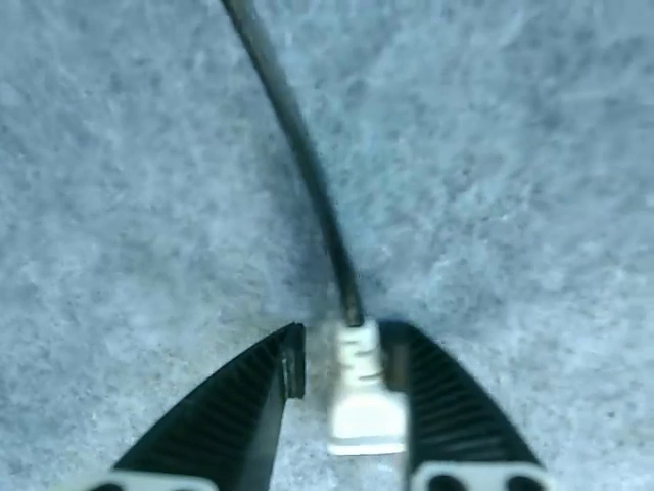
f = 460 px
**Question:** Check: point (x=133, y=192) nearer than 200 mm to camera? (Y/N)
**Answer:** Y.

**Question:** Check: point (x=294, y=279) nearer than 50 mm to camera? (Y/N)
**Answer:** N.

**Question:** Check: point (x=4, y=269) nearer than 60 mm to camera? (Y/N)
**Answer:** N.

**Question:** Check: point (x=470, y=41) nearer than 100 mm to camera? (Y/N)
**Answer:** Y.

